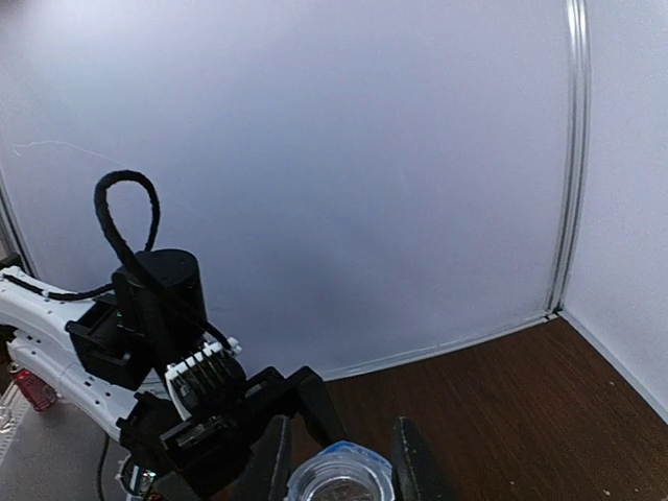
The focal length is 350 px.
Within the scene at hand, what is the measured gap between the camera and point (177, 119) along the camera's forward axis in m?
0.424

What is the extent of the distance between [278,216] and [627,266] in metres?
0.594

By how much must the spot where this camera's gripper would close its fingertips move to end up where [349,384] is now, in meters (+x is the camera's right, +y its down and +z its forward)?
(0.015, 0.175, 0.477)

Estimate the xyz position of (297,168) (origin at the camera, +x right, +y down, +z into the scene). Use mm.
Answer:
(-57, -111, 484)

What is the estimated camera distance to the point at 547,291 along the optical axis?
0.682 m

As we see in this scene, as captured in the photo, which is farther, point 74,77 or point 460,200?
point 460,200

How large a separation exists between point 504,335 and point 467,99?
43.3cm

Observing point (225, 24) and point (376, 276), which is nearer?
point (225, 24)

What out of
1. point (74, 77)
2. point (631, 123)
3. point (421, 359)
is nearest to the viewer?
point (74, 77)

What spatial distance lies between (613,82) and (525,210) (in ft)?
0.935

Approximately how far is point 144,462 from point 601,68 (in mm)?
907

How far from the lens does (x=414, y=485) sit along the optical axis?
6.3 centimetres

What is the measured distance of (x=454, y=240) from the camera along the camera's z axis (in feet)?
1.897

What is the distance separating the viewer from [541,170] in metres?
0.553

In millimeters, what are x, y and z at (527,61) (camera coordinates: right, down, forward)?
(306, -304, 463)

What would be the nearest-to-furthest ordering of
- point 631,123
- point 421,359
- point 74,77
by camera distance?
point 74,77 → point 631,123 → point 421,359

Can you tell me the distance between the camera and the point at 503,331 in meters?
0.639

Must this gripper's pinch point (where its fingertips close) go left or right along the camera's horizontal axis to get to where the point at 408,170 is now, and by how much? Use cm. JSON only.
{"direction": "right", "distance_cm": 10.2}

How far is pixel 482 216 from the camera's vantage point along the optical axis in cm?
56.9

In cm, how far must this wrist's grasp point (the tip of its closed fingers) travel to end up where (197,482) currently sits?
15.0

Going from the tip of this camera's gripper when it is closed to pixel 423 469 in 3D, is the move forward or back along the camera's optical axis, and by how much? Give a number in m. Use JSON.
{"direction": "back", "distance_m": 0.024}

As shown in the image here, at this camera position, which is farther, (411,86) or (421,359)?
(421,359)

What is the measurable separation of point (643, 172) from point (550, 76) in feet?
0.732

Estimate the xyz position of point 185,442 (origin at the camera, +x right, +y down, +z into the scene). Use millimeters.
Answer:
(-99, 124, 189)

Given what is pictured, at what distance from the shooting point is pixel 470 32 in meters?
0.433

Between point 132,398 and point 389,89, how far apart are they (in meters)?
0.526

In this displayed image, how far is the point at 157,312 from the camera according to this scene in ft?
0.768
